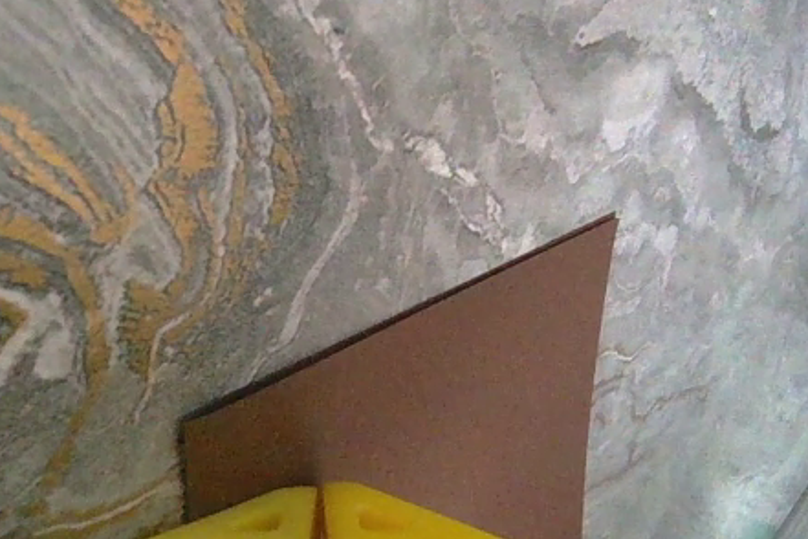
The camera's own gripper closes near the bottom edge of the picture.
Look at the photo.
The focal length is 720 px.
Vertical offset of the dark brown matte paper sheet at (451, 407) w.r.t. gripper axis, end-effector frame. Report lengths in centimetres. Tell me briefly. Just 0.3 cm up.
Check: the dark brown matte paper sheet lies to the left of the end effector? No.
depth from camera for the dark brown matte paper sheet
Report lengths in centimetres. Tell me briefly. Roughly 11.1 cm from the viewpoint.
